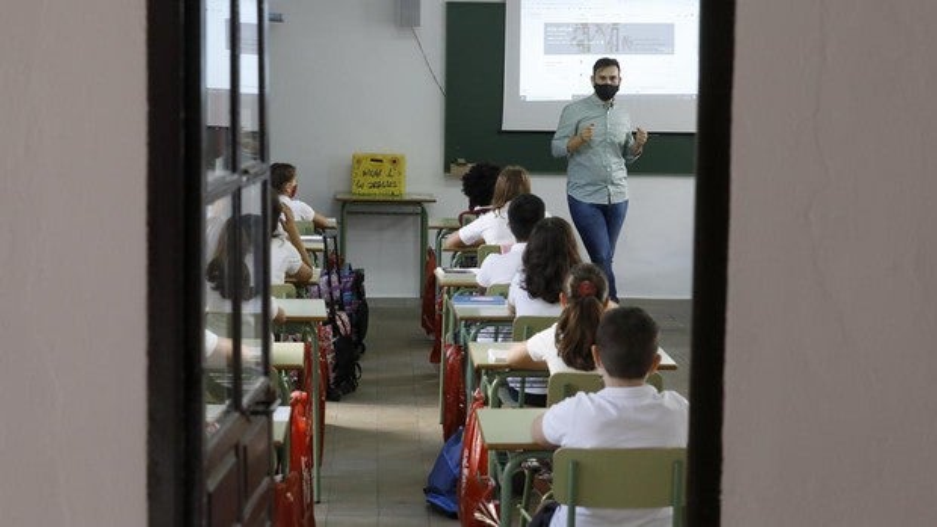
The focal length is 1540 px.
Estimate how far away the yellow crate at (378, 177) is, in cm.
1018.0
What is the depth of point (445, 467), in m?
5.43
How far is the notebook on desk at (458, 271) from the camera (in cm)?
701.2
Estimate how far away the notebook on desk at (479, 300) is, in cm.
606.6
